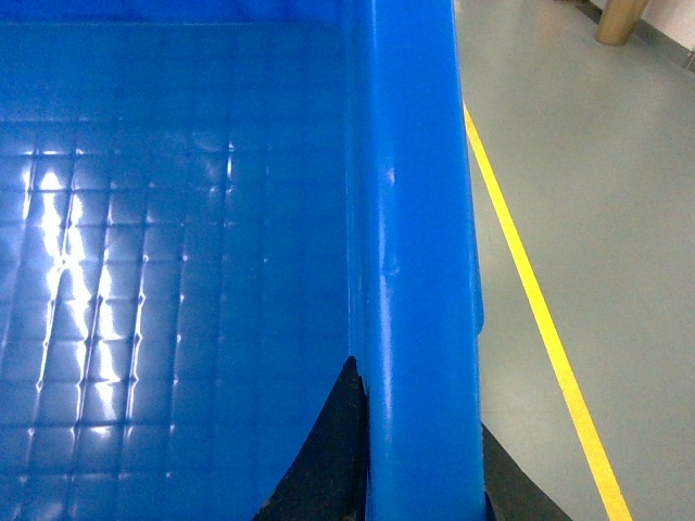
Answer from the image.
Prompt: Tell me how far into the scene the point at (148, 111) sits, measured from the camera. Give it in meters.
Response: Roughly 0.247 meters

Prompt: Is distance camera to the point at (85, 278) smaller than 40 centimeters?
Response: Yes

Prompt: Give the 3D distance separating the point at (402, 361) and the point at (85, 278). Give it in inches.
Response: Roughly 8.7 inches

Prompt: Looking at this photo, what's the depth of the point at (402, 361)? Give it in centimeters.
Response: Roughly 6.6 centimeters

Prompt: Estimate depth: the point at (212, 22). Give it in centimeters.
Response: Roughly 26.4 centimeters

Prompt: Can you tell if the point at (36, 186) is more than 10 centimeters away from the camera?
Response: Yes

